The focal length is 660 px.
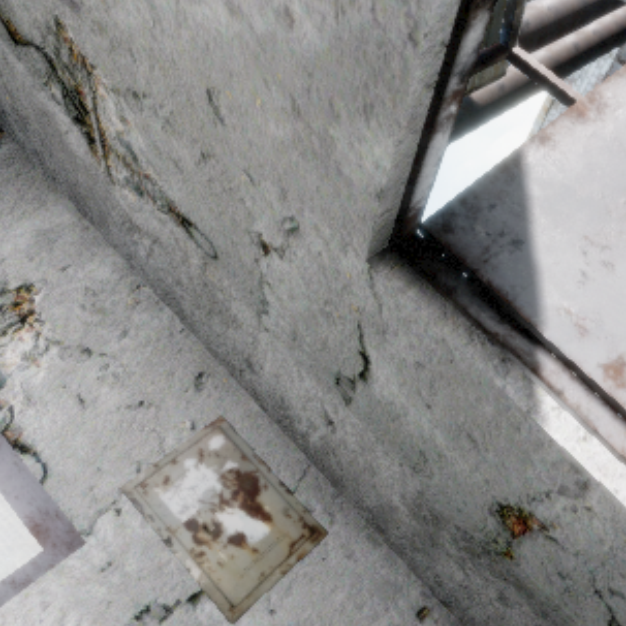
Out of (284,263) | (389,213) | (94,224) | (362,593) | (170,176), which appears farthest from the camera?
(94,224)

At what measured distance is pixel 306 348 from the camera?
2826mm

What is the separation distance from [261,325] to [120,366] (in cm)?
110

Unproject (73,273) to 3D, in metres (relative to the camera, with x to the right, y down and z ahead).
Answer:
(-1.31, -0.23, 4.12)

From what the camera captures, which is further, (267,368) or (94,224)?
(94,224)

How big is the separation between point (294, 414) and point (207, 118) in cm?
156

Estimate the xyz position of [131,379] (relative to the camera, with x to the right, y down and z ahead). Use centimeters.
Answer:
(-92, 34, 380)

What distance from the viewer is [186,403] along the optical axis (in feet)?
12.3

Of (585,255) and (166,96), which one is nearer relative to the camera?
(585,255)

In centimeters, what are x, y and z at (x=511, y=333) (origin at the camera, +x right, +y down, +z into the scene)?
(61, 6, 195)

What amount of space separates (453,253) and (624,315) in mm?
575

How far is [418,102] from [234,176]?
1.04 metres

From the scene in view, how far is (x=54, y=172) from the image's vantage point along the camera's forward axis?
14.1ft

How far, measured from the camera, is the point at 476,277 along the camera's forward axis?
2.02 metres

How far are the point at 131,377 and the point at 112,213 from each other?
889 mm

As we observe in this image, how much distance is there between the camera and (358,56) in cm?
161

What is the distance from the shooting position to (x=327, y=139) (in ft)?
6.23

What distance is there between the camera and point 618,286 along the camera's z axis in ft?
6.46

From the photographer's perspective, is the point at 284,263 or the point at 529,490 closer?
the point at 529,490

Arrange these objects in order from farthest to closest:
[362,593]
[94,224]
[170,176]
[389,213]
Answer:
1. [94,224]
2. [362,593]
3. [170,176]
4. [389,213]

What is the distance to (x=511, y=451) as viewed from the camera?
79.5 inches

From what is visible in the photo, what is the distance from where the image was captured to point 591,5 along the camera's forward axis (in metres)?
8.27

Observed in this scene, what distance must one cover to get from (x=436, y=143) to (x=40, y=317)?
286 centimetres
